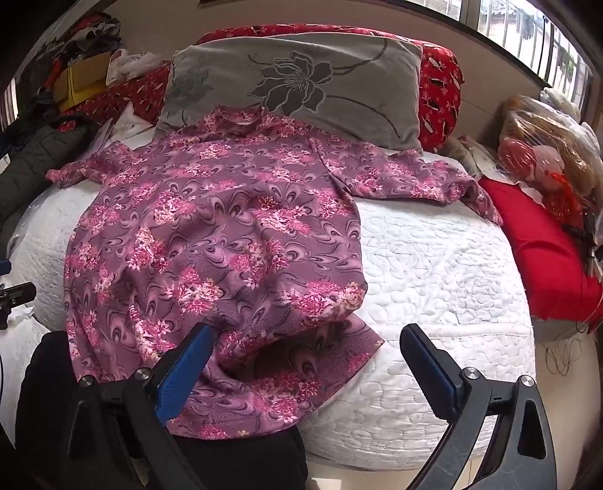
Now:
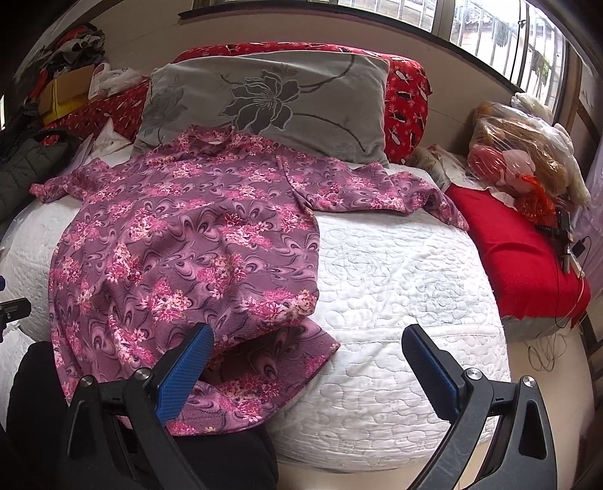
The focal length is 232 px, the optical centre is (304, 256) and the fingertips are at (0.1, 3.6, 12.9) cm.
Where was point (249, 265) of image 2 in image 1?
[289, 252]
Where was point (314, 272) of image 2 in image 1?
[359, 262]
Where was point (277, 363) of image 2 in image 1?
[318, 360]
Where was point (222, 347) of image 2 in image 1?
[260, 343]
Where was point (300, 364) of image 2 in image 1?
[342, 361]
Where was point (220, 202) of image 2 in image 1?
[253, 184]
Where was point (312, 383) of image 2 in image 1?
[352, 381]
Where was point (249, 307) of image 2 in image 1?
[292, 300]
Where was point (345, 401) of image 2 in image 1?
[384, 401]
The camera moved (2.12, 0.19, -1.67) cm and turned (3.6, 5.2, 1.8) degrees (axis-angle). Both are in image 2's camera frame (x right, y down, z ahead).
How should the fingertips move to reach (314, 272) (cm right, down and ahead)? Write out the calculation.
In image 1: (359, 262)
Lens distortion: small
Corrected for the turn = (359, 262) rotated by (-3.6, -5.2, -1.8) degrees = (338, 275)
Disparity in x = 338 - 314 = 24 px
Pixels from centre = 338 - 304 = 34 px
Depth = (focal length · move right - pixels from centre · move ahead) / disparity = (232 · 2.12 - 34 · (-1.67)) / 24 = (491.84 - (-56.78)) / 24 = 548.62 / 24 = 22.9 cm
Right of the camera = (x - centre x) · depth / focal length = (314 - 304) · 22.9 / 232 = 1.0 cm
Down from the camera = (y - centre y) · depth / focal length = (272 - 256) · 22.9 / 232 = 1.6 cm
From the fingertips = (right, down, depth) - fingertips = (1.0, 1.6, 22.9) - (0.1, 3.6, 12.9) = (0.9, -2.0, 10.0) cm
Is that point where the fingertips would close? no
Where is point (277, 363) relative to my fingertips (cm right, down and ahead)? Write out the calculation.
In image 1: (318, 360)
Lens distortion: too large to triangulate
Depth by eye ≈ 18.8 cm
Right of the camera ≈ -2.4 cm
Down from the camera ≈ 9.3 cm
From the fingertips = (right, down, depth) - fingertips = (-2.4, 9.3, 18.8) - (0.1, 3.6, 12.9) = (-2.5, 5.7, 5.9) cm
Is that point where the fingertips would close? no
